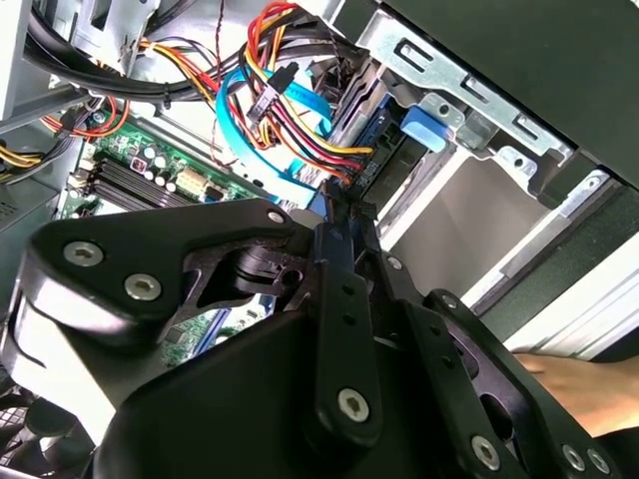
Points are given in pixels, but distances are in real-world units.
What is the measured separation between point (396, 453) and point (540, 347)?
416 mm

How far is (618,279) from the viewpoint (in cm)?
36.3

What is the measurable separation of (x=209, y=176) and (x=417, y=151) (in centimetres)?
20.4

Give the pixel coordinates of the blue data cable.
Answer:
[233,132]

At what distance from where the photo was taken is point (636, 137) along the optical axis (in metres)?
0.127

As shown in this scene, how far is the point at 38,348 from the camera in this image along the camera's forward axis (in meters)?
0.072

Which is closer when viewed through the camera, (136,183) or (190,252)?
(190,252)

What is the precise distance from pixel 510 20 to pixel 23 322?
0.463 feet

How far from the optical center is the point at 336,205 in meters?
0.141

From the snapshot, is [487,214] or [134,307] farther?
[487,214]

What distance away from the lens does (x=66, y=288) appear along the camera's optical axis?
2.51 inches

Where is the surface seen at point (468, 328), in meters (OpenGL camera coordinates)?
(0.042, -0.026, -0.111)

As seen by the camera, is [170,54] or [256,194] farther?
[256,194]

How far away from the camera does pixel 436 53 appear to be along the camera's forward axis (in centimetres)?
12.2

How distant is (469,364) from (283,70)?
0.109 meters

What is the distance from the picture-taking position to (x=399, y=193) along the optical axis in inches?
6.45

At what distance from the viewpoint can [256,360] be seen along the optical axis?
0.073 meters

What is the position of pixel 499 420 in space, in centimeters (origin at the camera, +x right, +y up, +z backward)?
(4.3, -4.4, -9.4)
